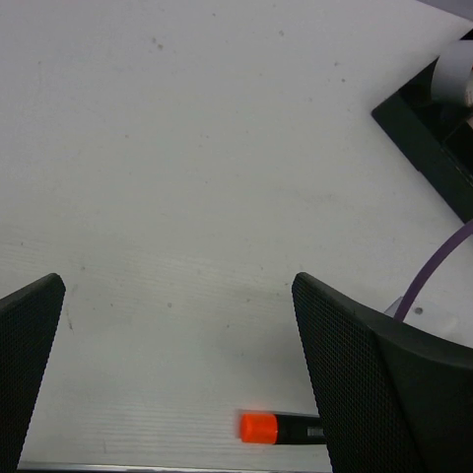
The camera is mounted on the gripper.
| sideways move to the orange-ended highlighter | 7.2 centimetres to the right |
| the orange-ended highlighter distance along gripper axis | 2.7 centimetres |
